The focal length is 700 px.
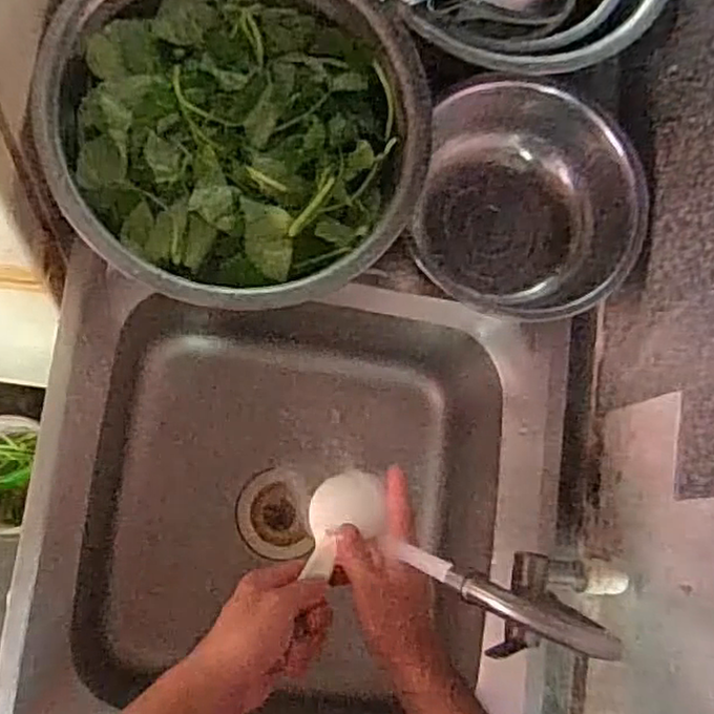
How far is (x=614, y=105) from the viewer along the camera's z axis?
83.0 centimetres

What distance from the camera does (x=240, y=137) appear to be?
2.123 ft

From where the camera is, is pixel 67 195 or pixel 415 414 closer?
pixel 67 195

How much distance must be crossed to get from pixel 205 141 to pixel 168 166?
41 millimetres

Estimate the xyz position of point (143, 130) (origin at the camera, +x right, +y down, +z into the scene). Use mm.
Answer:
(-192, -194, 626)

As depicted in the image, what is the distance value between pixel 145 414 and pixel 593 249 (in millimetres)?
508

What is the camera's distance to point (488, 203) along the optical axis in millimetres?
777

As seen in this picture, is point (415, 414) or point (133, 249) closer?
point (133, 249)

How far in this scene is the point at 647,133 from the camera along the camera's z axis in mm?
779

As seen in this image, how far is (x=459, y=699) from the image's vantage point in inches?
18.61

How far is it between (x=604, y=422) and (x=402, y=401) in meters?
0.238

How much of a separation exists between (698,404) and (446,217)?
0.313 metres

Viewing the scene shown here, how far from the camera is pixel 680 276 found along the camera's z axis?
0.674 metres

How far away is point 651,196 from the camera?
736 millimetres

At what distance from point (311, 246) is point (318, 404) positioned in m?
0.271

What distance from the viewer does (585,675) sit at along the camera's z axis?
667 mm

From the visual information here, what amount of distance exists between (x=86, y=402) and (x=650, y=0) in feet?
2.196

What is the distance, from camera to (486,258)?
778 mm

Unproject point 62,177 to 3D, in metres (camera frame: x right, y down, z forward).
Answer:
(-0.251, -0.148, 0.586)

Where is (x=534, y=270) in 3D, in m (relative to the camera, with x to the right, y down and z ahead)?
(0.175, -0.082, 0.765)
